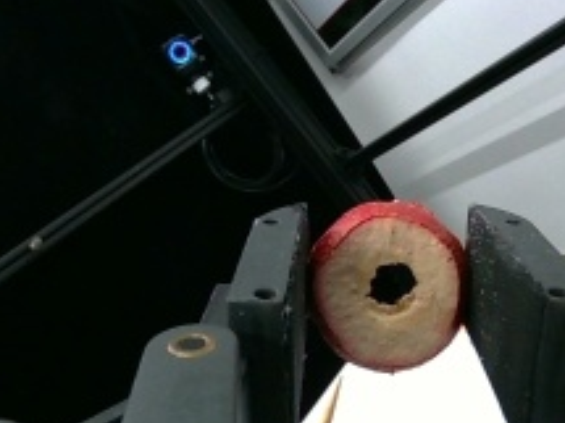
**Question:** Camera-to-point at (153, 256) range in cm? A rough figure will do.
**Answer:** From the lens, the point at (153, 256) is about 144 cm away.

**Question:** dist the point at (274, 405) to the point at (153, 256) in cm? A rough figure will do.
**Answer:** The point at (274, 405) and the point at (153, 256) sit about 140 cm from each other.

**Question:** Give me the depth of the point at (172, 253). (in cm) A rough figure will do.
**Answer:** The image puts the point at (172, 253) at a depth of 147 cm.

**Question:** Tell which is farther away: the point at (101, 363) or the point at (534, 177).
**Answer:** Looking at the point at (101, 363) and the point at (534, 177), the one further back is the point at (534, 177).

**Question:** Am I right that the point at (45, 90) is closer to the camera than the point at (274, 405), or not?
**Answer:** no

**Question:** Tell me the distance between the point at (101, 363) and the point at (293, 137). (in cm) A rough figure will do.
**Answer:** The direct distance between the point at (101, 363) and the point at (293, 137) works out to 74 cm.

